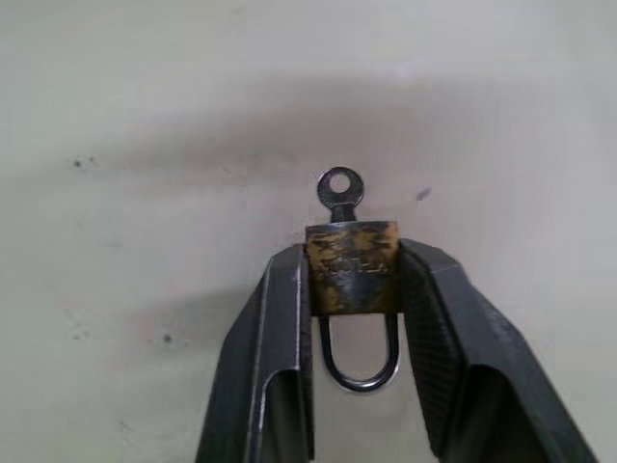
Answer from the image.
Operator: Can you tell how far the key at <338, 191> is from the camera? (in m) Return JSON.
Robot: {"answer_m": 0.115}
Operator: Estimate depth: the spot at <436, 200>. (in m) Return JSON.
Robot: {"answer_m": 0.127}
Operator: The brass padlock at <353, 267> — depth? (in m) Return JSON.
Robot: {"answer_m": 0.092}
